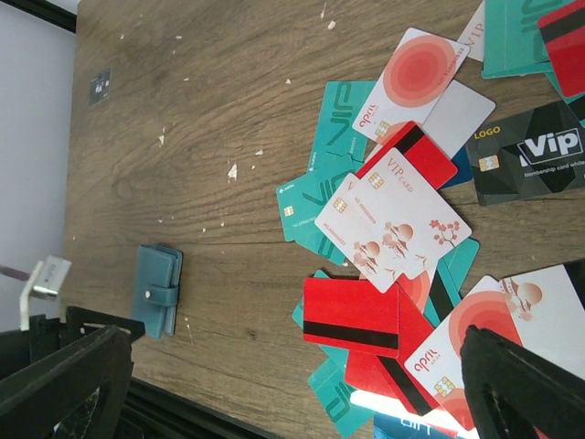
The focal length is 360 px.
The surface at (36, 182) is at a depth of 28 inches.
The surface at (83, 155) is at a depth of 26 inches.
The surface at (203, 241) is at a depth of 16 inches.
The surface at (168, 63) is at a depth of 19 inches.
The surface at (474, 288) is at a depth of 9 inches.
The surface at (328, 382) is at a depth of 12 inches.
